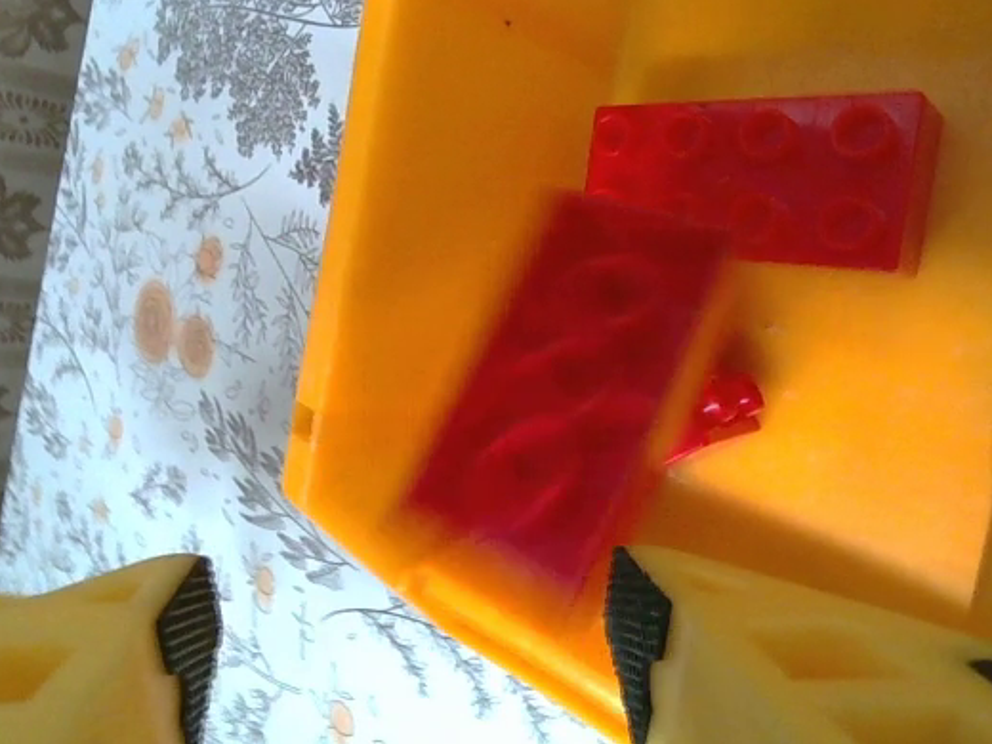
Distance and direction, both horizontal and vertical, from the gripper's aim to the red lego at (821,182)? 3.0 in right / 1.4 in up
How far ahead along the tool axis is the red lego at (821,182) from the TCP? approximately 2.4 in
